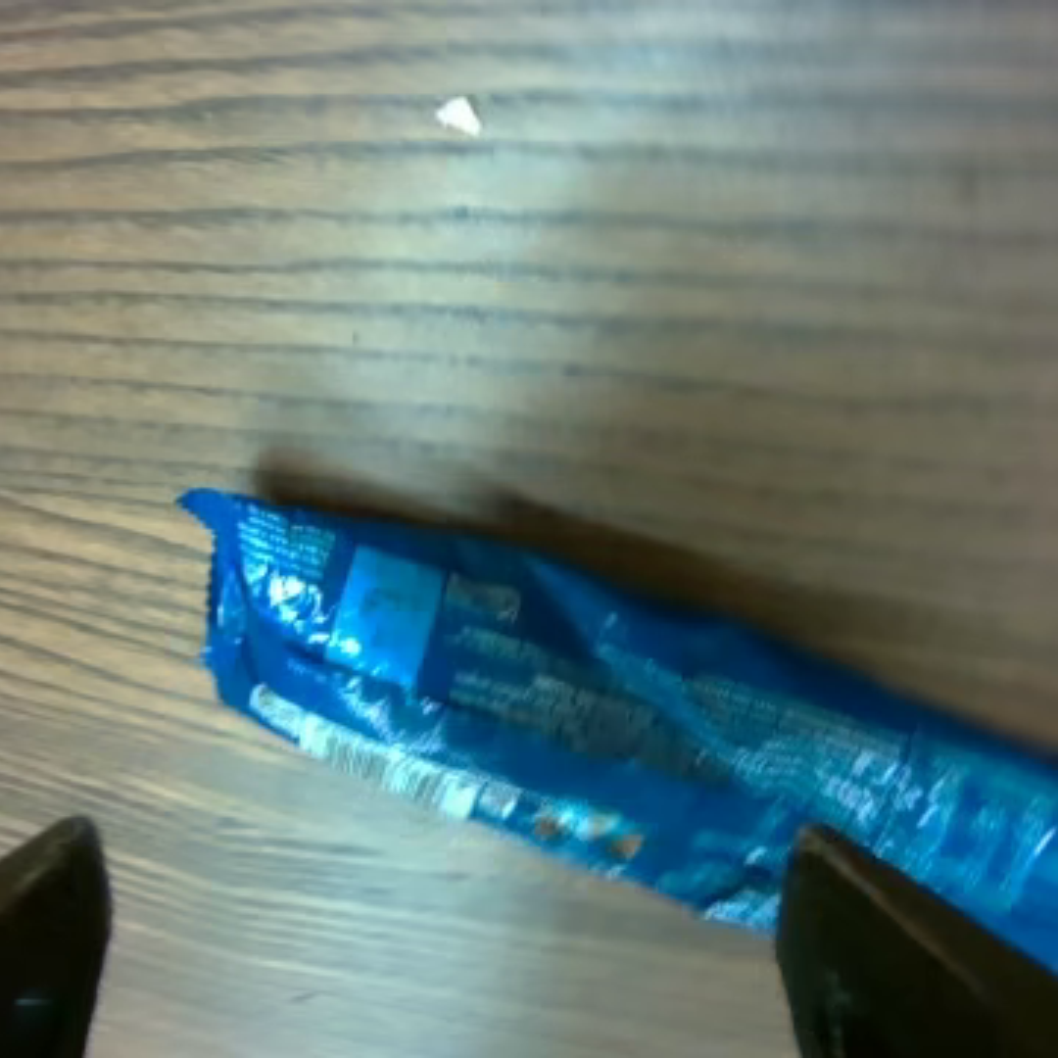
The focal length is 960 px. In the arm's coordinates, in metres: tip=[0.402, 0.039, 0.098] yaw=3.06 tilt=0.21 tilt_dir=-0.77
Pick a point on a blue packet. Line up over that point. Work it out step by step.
Blue packet: pixel (580, 715)
Spot straight below the gripper: (513, 588)
Offset right in the picture ≈ 0.013 m
Offset up in the picture ≈ -0.020 m
Picture right, in the arm's axes = (cos(yaw), sin(yaw)) = (cos(3.06), sin(3.06)) = (-0.997, 0.082)
Picture up, in the arm's axes = (-sin(yaw), cos(yaw)) = (-0.082, -0.997)
Move = offset right × picture right + offset up × picture up = 0.013 × (-0.997, 0.082) + (-0.020) × (-0.082, -0.997) = (-0.011, 0.021) m
Target = tip + move = (0.402, 0.039) + (-0.011, 0.021) = (0.391, 0.060) m
Distance to move = √((-0.011)² + 0.021²) = 0.024 m
Already lined up (within 0.02 m)? 0.024 ≥ 0.02, so no
